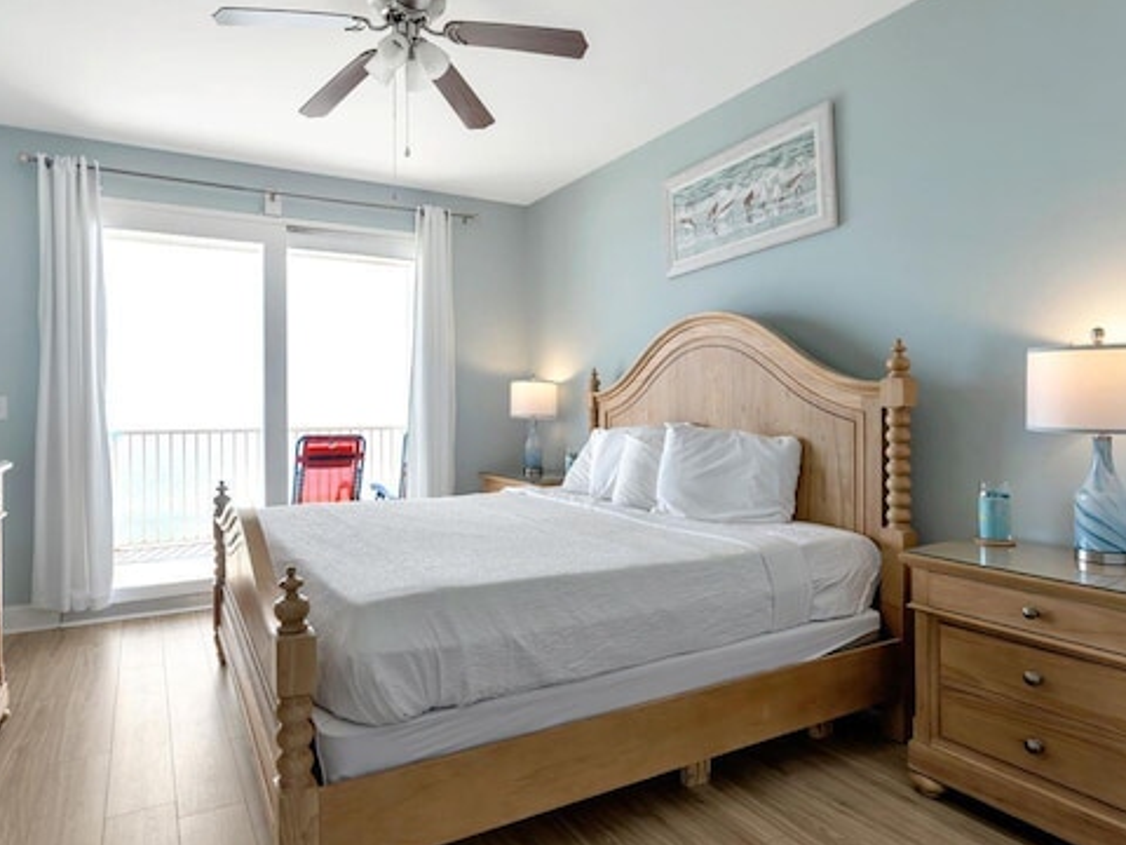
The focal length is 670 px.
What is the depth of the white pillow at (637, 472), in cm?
317.2
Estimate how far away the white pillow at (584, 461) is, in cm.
376.8
